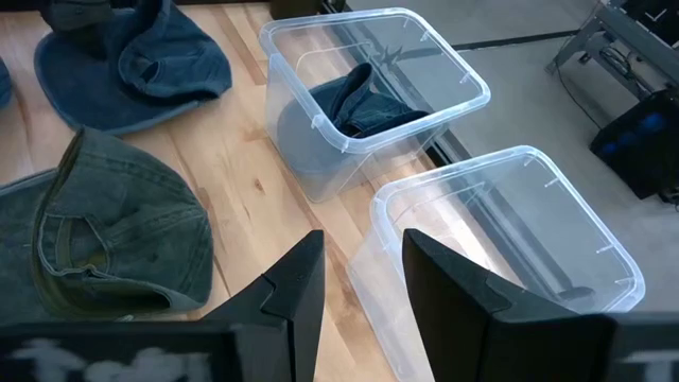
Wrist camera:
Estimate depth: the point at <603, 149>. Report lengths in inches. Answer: 85.6 in
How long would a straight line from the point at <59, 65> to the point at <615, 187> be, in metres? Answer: 2.658 m
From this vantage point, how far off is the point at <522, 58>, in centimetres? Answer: 264.1 cm
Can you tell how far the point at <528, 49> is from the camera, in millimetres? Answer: 2761 mm
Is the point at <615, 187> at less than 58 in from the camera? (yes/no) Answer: no
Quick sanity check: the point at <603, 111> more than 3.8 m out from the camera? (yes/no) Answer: no
